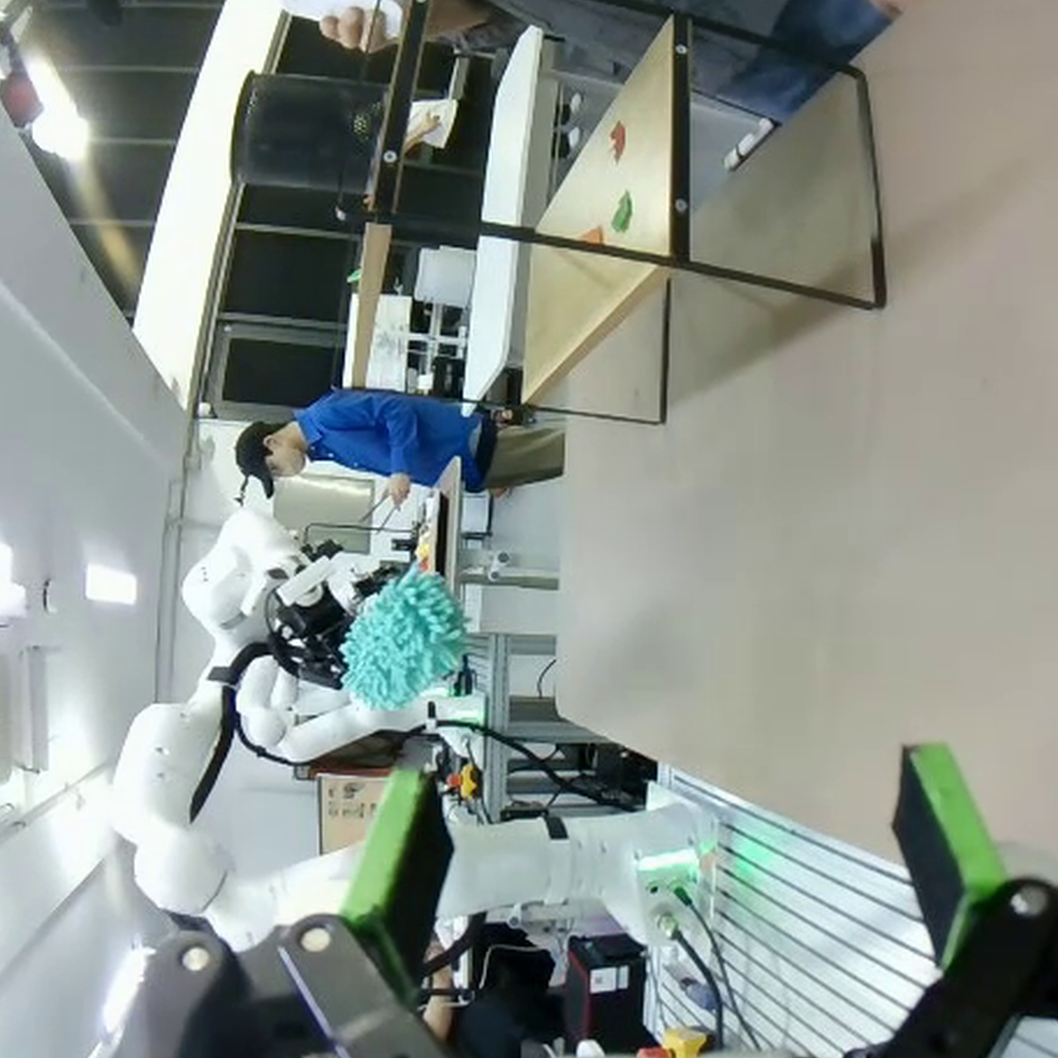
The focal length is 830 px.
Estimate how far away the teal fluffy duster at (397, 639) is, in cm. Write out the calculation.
Physical size ≈ 10.3 cm
Endpoints: (372, 601), (428, 686)
Size in the image = √((428 - 372)² + (686 - 601)²) = 102 px
Depth = focal length · physical size / size in the image = 830 · 10.3 / 102 = 83.8 cm
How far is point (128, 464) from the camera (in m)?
4.08
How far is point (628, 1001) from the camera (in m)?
2.11
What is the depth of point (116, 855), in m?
3.87
